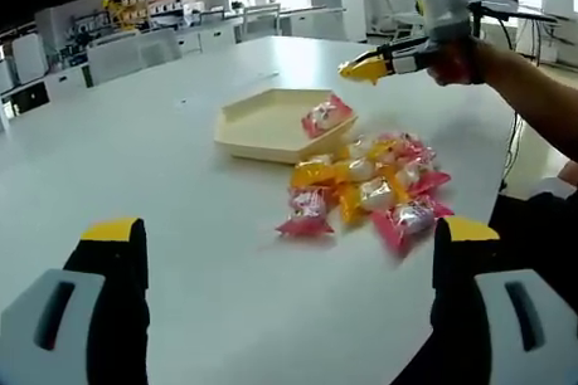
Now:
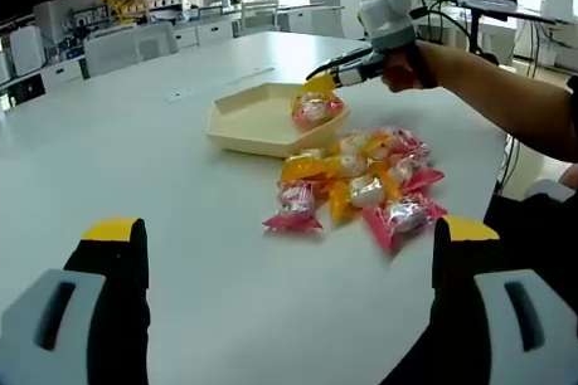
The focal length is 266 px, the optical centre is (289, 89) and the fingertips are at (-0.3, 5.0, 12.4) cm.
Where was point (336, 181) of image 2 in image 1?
[346, 186]
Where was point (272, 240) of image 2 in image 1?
[282, 246]
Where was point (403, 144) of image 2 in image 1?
[410, 147]
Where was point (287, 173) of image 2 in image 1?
[297, 179]
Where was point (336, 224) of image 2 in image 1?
[347, 228]
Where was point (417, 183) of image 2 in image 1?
[424, 185]
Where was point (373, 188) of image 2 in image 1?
[382, 191]
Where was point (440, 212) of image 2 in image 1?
[446, 213]
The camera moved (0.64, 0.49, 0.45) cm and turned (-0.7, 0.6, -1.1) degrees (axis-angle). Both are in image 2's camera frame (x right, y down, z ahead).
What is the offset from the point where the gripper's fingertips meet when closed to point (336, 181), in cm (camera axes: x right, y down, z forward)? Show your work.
Same point in image 1: (346, 186)
Lens distortion: small
Corrected for the turn = (346, 186) rotated by (0.7, -0.6, 1.1) degrees = (341, 183)
Shift in x = 341 - 336 = 5 px, too small to triangulate
Depth ≈ 24.7 cm
Right of the camera ≈ 4.6 cm
Down from the camera ≈ 9.0 cm
Offset = (right, down, depth) - fingertips = (4.6, 9.0, 24.7) - (-0.3, 5.0, 12.4) = (4.9, 4.0, 12.3) cm
Between the fingers? no
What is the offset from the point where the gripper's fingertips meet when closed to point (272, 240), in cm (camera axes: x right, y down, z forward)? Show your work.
Same point in image 1: (282, 246)
Lens distortion: too large to triangulate
Depth ≈ 20.0 cm
Right of the camera ≈ -1.5 cm
Down from the camera ≈ 12.9 cm
Offset = (right, down, depth) - fingertips = (-1.5, 12.9, 20.0) - (-0.3, 5.0, 12.4) = (-1.2, 7.9, 7.6) cm
Between the fingers? no
